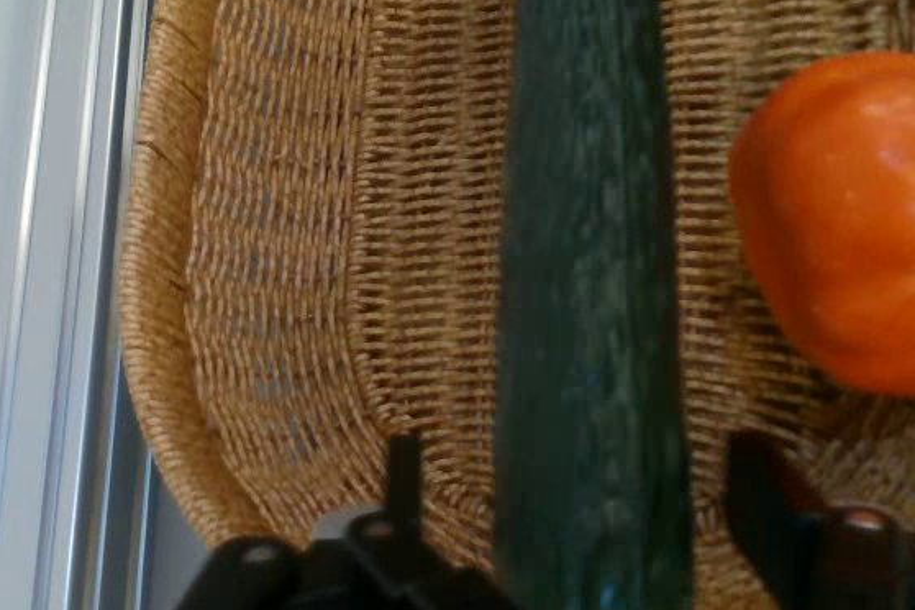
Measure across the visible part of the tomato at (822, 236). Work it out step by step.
True size ≈ 7.5 cm
Edge pixels: (822, 61), (822, 371)
Apparent size = 371 - 61 = 310 px
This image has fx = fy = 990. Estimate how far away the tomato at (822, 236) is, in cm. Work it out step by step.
Distance from the camera = focal length · true size / apparent size = 990 · 7.5 / 310 = 24.0 cm
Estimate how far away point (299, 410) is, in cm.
34.4
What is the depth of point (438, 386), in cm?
34.1
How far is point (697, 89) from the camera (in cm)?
32.1
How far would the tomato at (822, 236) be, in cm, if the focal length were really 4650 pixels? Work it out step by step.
Distance from the camera = focal length · true size / apparent size = 4650 · 7.5 / 310 = 112.5 cm
